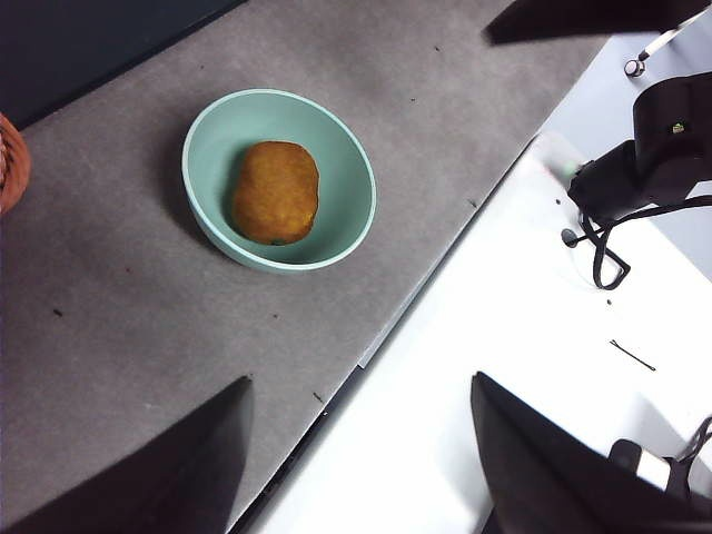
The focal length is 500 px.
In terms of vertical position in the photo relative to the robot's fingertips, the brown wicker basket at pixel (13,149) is further up.
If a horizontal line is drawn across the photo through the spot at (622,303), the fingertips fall below it.
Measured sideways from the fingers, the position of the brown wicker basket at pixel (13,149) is 17 centimetres to the left.
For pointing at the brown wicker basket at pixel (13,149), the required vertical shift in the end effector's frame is up.
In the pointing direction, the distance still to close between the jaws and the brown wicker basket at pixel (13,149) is 14 centimetres.
